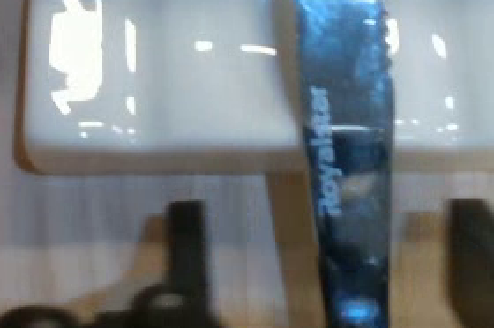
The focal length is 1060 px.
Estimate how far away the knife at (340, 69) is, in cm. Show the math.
True size: about 1.6 cm
Opposite edges: (300, 72), (388, 66)
Apparent size = sqrt((388 - 300)^2 + (72 - 66)^2) = 88 px
Distance from the camera = focal length * true size / apparent size = 1060 * 1.6 / 88 = 19.3 cm
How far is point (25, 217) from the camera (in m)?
0.224
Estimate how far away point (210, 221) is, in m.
0.222
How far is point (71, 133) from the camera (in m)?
0.204
